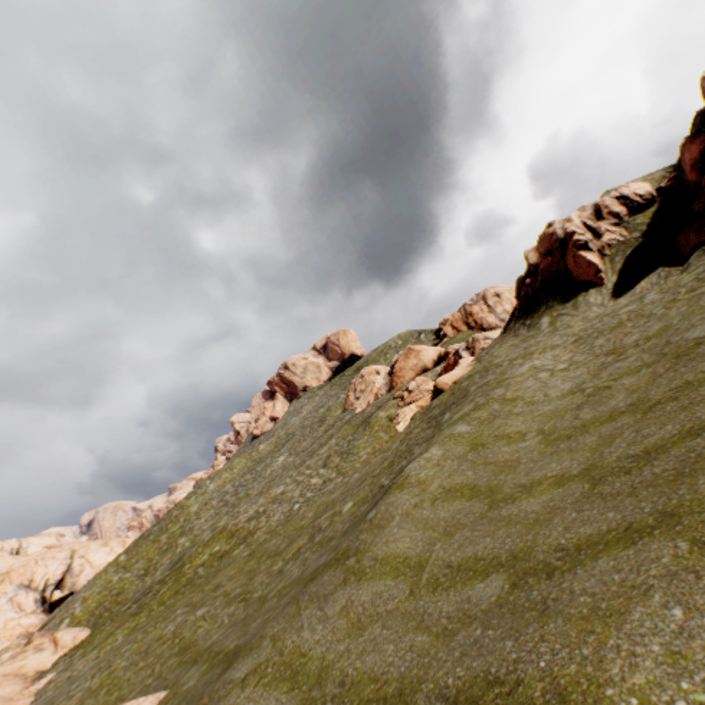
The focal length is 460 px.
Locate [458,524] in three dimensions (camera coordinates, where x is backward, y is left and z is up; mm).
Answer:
(-11305, -2698, -4415)

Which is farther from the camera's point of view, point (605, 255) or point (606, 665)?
point (605, 255)

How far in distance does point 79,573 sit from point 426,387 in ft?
218

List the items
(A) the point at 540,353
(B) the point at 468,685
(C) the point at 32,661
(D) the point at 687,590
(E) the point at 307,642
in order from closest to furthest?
(D) the point at 687,590 < (B) the point at 468,685 < (E) the point at 307,642 < (A) the point at 540,353 < (C) the point at 32,661

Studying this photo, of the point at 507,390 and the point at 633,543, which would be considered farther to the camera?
the point at 507,390

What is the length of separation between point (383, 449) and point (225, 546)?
713 inches

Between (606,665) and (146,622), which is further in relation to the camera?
(146,622)

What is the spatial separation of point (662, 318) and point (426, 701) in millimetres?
17351

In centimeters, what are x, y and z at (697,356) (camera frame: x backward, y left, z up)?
(-1182, -912, -14)

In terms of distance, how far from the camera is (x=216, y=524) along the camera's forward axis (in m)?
63.2

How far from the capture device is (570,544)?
7.08 meters

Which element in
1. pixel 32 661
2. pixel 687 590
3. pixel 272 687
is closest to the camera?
pixel 687 590

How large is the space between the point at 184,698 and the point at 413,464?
9.88 metres

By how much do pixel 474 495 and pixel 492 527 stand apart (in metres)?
2.40

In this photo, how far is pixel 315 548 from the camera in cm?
2089

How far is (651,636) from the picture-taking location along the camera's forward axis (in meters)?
3.95

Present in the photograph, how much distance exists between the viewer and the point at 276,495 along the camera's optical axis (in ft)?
169

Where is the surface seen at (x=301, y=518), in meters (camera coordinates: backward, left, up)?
(-33.21, 3.71, -12.36)

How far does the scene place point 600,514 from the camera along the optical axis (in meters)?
7.48

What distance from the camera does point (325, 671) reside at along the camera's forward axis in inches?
331

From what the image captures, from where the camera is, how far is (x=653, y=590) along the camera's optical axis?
4.46m

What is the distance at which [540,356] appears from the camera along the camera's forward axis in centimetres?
2288

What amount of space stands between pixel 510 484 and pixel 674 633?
8.26 m
